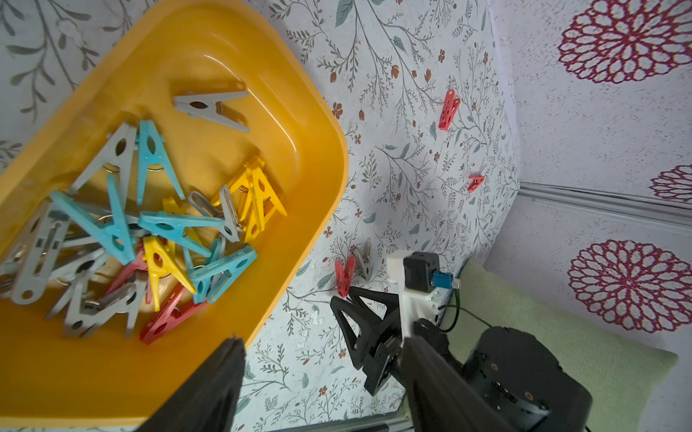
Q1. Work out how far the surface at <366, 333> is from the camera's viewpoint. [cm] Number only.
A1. 27.6

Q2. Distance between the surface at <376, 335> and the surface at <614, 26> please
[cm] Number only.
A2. 56.4

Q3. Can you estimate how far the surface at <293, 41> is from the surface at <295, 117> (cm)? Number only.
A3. 6.8

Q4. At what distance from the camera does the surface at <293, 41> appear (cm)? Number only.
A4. 22.3

